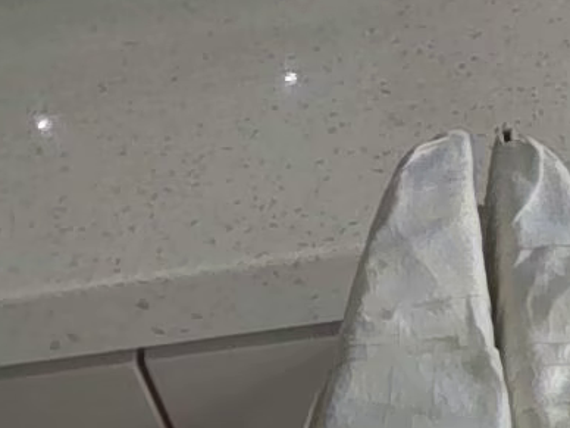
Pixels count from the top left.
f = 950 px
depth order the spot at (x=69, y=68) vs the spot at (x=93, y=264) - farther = the spot at (x=69, y=68)
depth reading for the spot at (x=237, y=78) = 42 centimeters
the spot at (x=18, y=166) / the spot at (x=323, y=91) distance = 13 centimeters
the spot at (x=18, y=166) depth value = 40 centimeters
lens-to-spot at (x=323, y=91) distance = 40 centimeters
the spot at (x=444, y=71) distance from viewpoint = 40 centimeters
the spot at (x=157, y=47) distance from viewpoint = 45 centimeters
